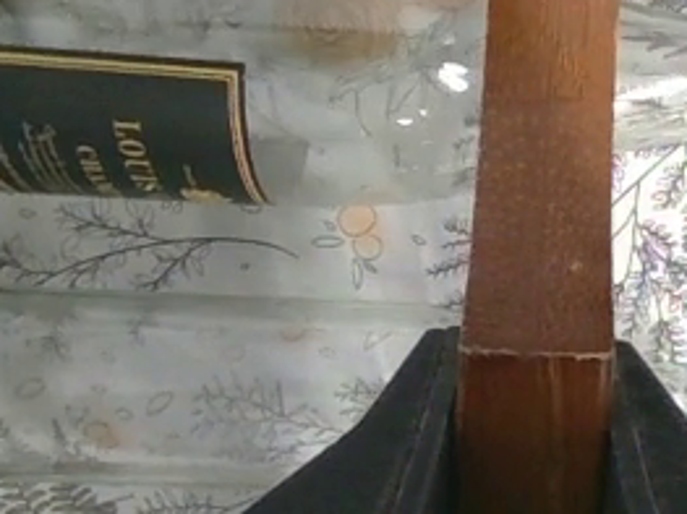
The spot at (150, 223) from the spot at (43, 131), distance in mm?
Roughly 119 millimeters.
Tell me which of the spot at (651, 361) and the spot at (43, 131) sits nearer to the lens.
The spot at (43, 131).
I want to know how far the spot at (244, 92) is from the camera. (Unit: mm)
Roughly 263 millimeters.
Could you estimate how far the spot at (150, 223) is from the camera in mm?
Roughly 393 millimeters.
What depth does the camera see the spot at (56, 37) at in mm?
Roughly 275 millimeters.
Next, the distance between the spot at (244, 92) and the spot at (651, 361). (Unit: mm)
Roughly 173 millimeters.
